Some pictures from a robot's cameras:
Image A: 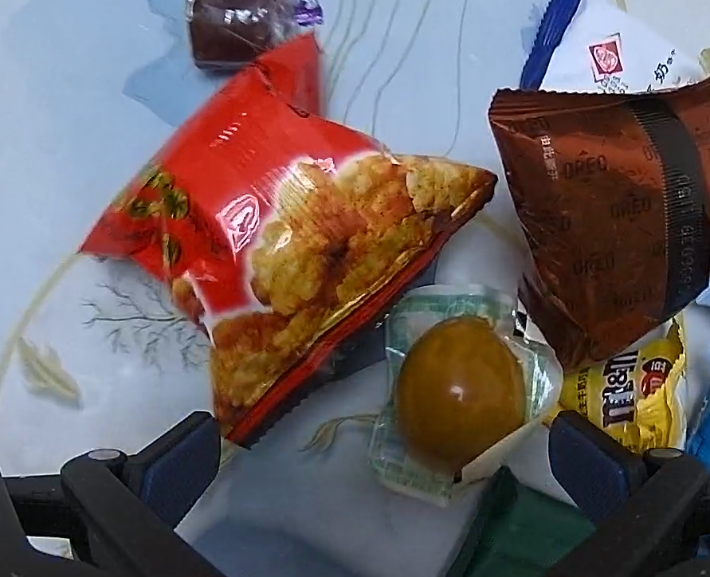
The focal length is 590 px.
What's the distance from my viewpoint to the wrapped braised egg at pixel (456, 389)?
0.165 m

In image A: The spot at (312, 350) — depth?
0.158 m

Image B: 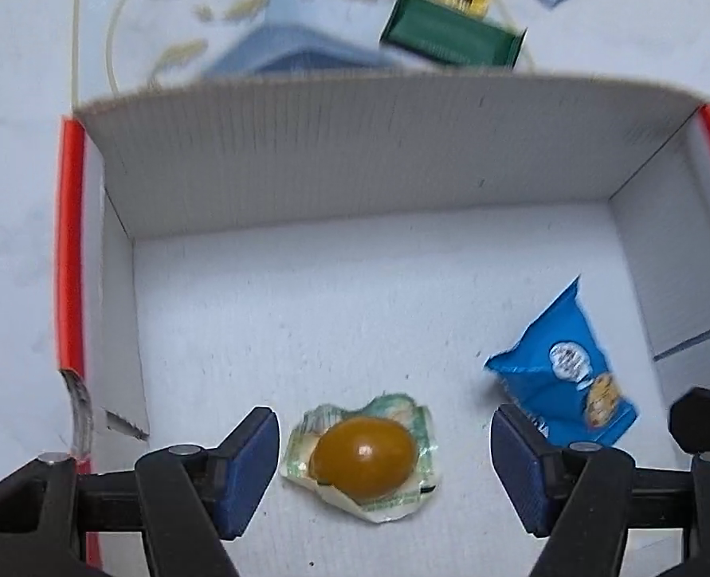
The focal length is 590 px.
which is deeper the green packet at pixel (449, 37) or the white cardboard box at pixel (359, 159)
the green packet

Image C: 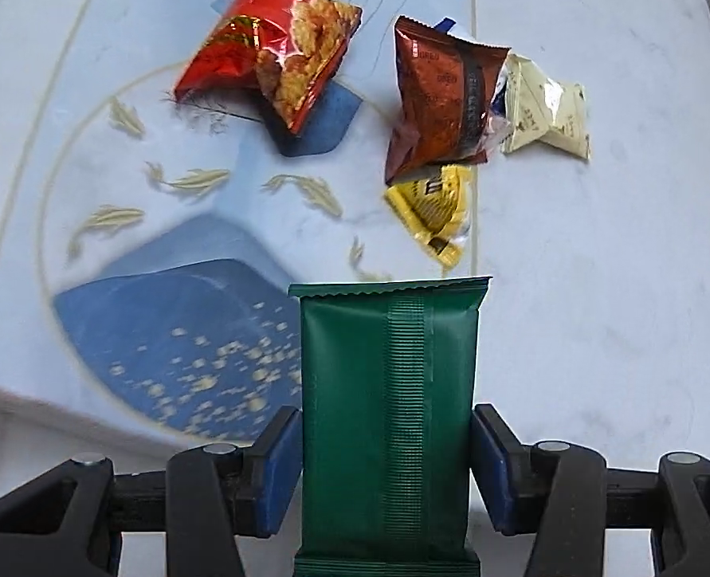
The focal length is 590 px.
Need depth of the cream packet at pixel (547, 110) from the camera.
0.388 m

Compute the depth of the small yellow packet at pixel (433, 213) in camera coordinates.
0.356 m

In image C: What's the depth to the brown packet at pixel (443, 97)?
0.338 m

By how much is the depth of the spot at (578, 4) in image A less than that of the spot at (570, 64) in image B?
0.180 m

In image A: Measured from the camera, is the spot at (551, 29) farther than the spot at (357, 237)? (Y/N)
Y

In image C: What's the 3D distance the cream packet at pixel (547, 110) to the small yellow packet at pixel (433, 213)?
0.121 m

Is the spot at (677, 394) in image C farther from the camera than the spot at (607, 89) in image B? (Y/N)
Y

